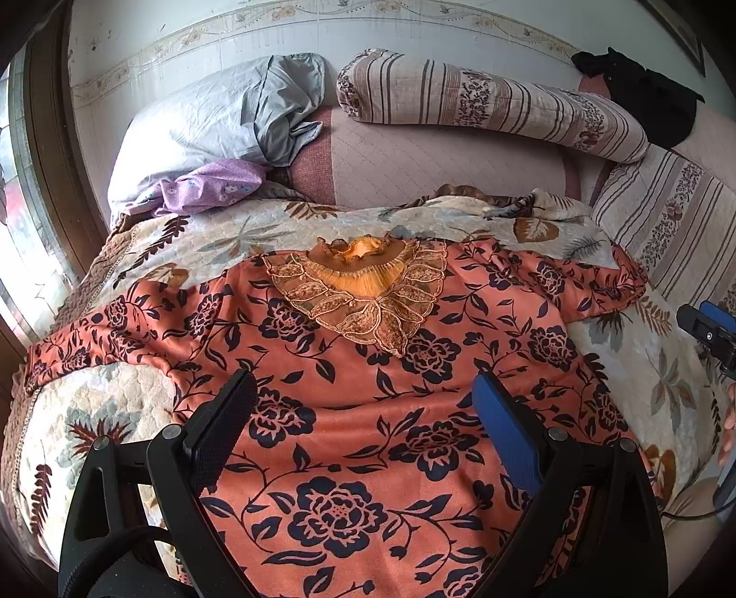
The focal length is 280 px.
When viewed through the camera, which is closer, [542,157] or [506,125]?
[506,125]

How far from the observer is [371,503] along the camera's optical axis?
0.18 meters

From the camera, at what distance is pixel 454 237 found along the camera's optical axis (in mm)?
490

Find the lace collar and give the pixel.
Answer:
[363,294]

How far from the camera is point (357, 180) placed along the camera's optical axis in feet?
1.89

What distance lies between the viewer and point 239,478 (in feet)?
0.61

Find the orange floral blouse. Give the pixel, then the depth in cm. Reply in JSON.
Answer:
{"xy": [368, 414], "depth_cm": 23.8}

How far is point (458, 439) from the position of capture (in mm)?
215

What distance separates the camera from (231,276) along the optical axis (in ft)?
1.14

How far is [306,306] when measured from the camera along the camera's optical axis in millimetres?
353

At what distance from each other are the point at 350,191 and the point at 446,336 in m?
0.41

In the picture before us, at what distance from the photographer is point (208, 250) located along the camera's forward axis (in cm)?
45.4

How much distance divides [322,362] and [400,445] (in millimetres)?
120

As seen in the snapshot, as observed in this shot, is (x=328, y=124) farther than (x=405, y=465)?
Yes

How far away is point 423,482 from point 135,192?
80.7 centimetres

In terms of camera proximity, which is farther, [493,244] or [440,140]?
[440,140]

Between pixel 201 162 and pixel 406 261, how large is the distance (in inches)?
19.67

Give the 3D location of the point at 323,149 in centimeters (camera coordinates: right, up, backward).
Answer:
(-8.8, 32.8, -54.6)

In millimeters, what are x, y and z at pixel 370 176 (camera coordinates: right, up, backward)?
(13, 269, -572)
